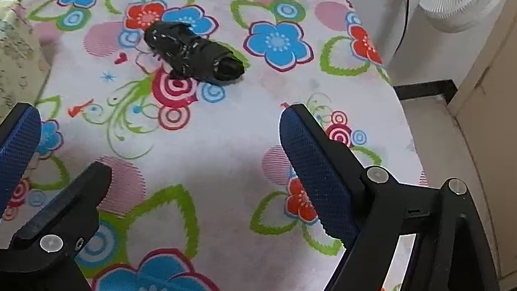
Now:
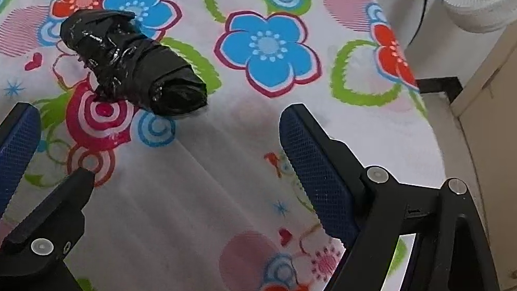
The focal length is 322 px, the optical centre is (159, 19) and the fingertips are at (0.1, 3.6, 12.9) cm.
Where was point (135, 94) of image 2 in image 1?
[199, 72]
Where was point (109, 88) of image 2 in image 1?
[180, 70]
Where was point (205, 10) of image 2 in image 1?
[234, 21]
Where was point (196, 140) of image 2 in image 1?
[239, 97]
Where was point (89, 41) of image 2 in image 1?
[165, 40]
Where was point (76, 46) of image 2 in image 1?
[156, 44]
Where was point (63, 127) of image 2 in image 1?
[151, 96]
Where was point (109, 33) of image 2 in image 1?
[179, 35]
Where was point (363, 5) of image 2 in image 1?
[343, 14]
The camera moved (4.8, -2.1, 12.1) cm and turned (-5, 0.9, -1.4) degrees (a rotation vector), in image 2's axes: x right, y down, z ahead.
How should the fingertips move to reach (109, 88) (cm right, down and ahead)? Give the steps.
In image 1: (180, 70)
Lens distortion: small
With the camera's turn undone = (180, 70) rotated by (5, -0.9, 1.4) degrees = (174, 42)
Disparity in x = 174 - 109 = 65 px
Pixels from centre = 174 - 159 = 15 px
Depth = (focal length * move right - pixels from centre * move ahead) / disparity = (322 * 4.8 - 15 * 12.1) / 65 = (1545.6 - 181.5) / 65 = 1364.1 / 65 = 21.0 cm
Right of the camera = (x - centre x) * depth / focal length = (109 - 159) * 21.0 / 322 = -3.3 cm
Down from the camera = (y - centre y) * depth / focal length = (88 - 19) * 21.0 / 322 = 4.5 cm
From the fingertips = (right, down, depth) - fingertips = (-3.3, 4.5, 21.0) - (0.1, 3.6, 12.9) = (-3.4, 0.9, 8.1) cm
Between the fingers? no
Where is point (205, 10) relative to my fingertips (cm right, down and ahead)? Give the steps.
In image 1: (234, 21)
Lens distortion: too large to triangulate
Depth ≈ 26.6 cm
Right of the camera = (x - centre x) * depth / focal length = (205 - 159) * 26.6 / 322 = 3.8 cm
Down from the camera = (y - centre y) * depth / focal length = (10 - 19) * 26.6 / 322 = -0.7 cm
From the fingertips = (right, down, depth) - fingertips = (3.8, -0.7, 26.6) - (0.1, 3.6, 12.9) = (3.7, -4.3, 13.7) cm
Between the fingers? no
